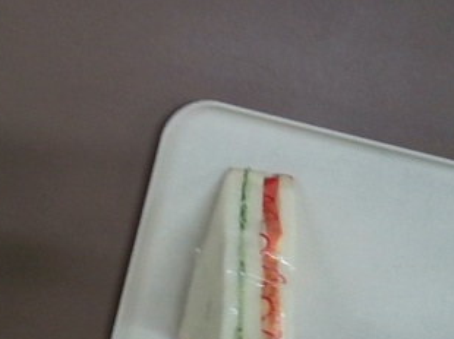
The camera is 41.1 cm above the table.
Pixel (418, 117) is 0.0 cm above the table.
